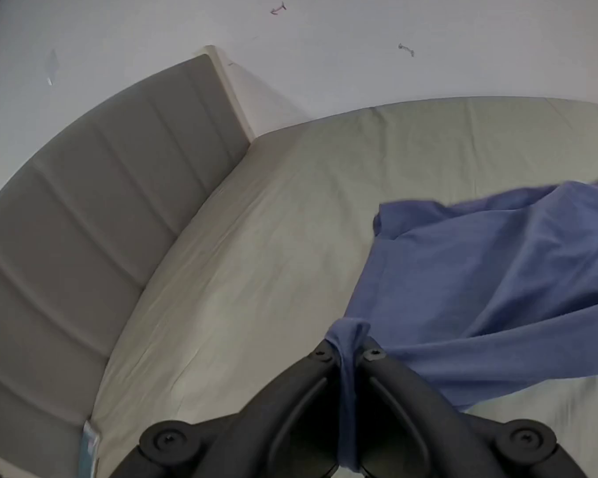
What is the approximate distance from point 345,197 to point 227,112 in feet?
1.854

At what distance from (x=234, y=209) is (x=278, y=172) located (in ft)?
0.434

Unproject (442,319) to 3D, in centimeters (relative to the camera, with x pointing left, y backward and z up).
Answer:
(-12.6, -19.1, -7.3)

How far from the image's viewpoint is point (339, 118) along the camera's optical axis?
0.690 meters

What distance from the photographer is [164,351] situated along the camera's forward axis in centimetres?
31.7

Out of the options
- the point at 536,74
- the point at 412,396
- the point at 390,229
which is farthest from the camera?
the point at 536,74

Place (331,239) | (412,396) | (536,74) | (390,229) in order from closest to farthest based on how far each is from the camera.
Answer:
1. (412,396)
2. (390,229)
3. (331,239)
4. (536,74)

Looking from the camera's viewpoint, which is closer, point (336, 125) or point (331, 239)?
point (331, 239)

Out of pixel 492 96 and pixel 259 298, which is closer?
pixel 259 298

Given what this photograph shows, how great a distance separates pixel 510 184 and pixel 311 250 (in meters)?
0.315

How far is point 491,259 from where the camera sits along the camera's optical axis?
0.205 m

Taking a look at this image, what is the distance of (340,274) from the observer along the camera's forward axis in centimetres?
29.2

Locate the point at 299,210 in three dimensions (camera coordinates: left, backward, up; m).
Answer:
(0.000, -0.416, 0.047)

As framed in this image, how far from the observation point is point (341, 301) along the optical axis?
10.44 inches

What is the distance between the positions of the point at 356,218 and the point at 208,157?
1.620 ft

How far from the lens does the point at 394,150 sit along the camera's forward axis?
1.467ft

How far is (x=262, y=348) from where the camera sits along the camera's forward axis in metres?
0.264

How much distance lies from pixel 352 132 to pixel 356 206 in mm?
303

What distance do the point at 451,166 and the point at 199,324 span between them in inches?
18.10

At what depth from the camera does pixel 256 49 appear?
649 millimetres

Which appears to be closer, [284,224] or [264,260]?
[264,260]

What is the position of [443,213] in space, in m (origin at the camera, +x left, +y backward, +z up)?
(-0.180, -0.276, 0.032)

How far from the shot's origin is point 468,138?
1.285 ft
